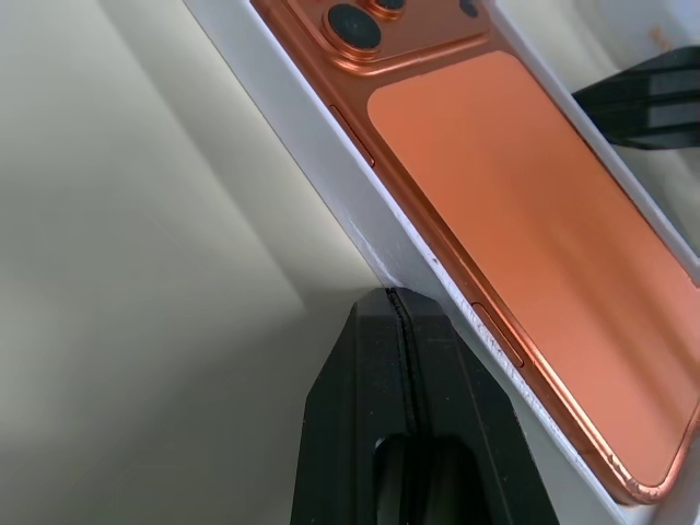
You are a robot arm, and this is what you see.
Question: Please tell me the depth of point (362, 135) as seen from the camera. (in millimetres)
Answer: 97 millimeters.

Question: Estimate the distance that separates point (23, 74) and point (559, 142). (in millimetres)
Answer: 141 millimeters.

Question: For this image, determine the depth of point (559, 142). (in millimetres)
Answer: 132 millimeters.

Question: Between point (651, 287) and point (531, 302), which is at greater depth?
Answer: Point (651, 287).

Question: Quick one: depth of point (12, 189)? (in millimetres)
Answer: 81 millimeters.

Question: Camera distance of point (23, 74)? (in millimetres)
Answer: 90 millimeters.

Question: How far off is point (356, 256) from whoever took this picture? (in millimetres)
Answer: 108 millimeters.

